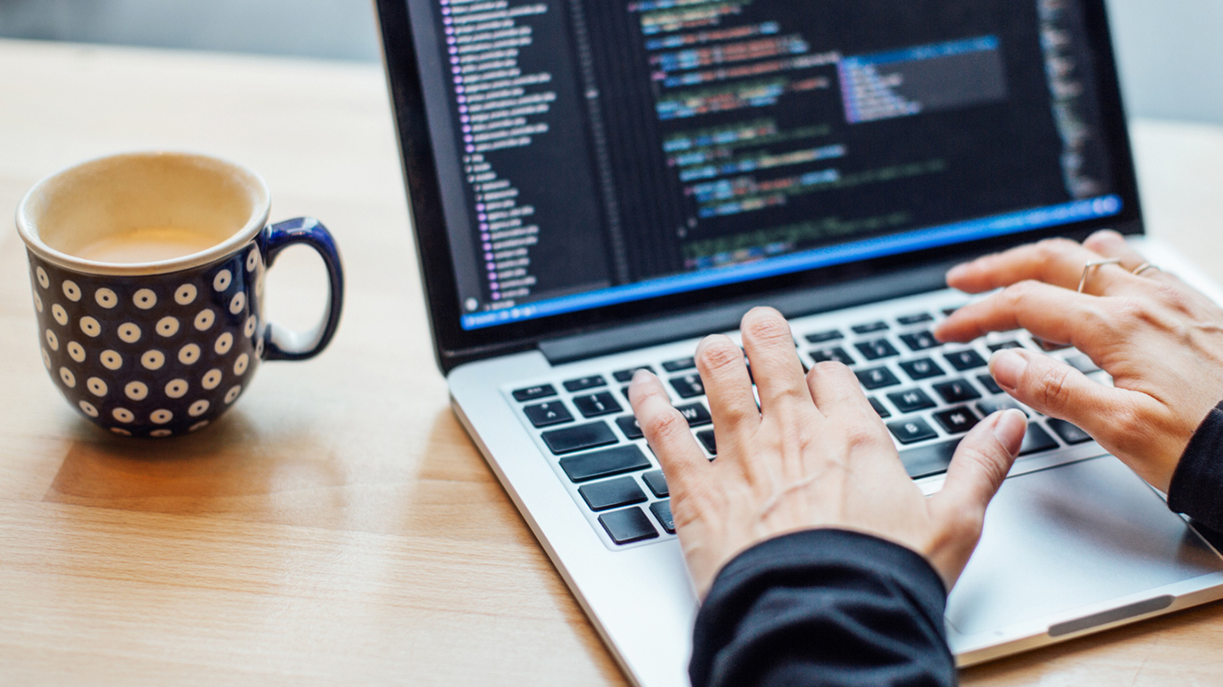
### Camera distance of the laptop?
The depth is 65.3 cm.

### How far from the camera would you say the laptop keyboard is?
Maybe 62.6 cm.

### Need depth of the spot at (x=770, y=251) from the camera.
65.7 cm.

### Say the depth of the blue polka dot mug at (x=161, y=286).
53.4 cm, roughly.

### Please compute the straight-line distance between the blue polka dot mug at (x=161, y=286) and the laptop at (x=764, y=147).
I'd say 25.0 cm.

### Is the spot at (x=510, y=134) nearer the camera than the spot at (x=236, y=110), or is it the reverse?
the spot at (x=510, y=134)

